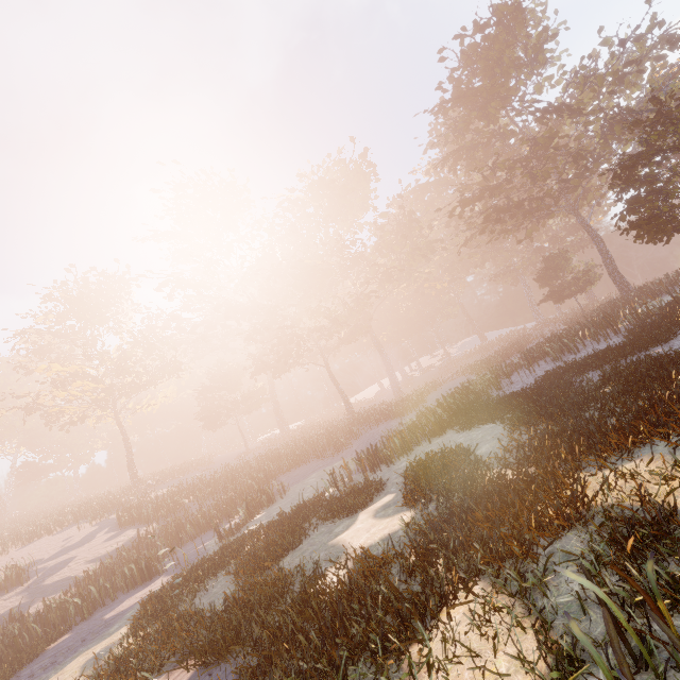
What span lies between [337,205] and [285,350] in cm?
2286

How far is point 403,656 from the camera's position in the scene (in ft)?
14.3

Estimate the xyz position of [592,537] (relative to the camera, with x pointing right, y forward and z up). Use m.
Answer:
(3.53, 4.75, -2.75)

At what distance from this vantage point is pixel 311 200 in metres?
46.2

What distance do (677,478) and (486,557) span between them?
3.06 meters

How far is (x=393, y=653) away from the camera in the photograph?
13.8ft

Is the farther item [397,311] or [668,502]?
[397,311]

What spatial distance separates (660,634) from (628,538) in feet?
4.20

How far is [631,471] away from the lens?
5781 mm

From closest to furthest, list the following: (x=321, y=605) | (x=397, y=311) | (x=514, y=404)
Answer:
(x=321, y=605) → (x=514, y=404) → (x=397, y=311)

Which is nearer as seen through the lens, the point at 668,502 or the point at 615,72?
the point at 668,502

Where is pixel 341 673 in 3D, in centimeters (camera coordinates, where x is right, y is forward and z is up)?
(2, 420, -411)

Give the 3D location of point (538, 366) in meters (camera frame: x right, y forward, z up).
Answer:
(11.81, 20.27, -1.55)

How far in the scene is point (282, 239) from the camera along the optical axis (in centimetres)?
4522

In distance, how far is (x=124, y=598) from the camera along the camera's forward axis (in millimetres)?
14781

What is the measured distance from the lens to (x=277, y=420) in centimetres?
5128

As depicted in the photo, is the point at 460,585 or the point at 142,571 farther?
the point at 142,571

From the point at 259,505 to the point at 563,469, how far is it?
1826cm

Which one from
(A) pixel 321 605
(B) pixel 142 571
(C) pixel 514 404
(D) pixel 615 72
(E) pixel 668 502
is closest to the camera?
(E) pixel 668 502

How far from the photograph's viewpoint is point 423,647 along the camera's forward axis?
3.98 m

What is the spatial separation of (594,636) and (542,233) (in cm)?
5749

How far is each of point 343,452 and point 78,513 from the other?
100 ft

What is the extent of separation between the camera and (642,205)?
623 inches
